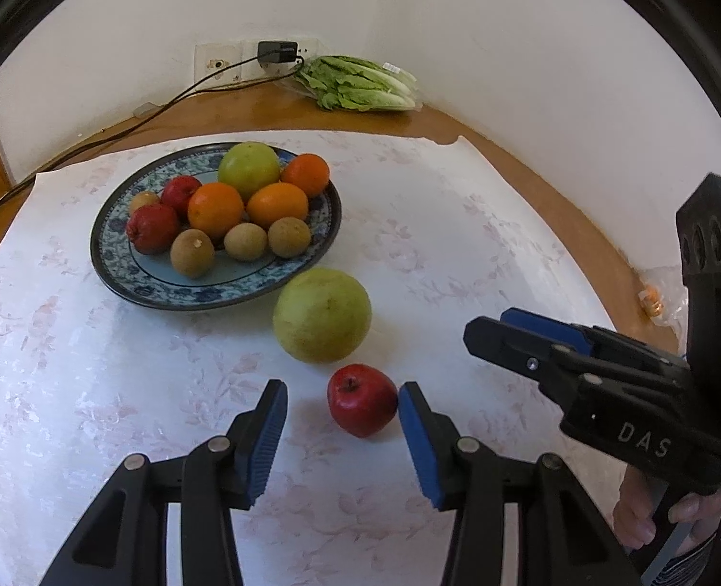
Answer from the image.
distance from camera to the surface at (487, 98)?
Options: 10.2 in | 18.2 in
18.2 in
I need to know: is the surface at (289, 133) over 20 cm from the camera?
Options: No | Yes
Yes
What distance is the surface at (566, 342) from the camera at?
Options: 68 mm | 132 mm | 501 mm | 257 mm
132 mm
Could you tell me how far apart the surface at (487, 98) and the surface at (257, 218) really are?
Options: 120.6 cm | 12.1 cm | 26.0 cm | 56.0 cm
56.0 cm
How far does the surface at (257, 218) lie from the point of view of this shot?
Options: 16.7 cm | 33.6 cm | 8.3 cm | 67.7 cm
16.7 cm
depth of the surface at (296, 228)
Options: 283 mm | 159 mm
159 mm
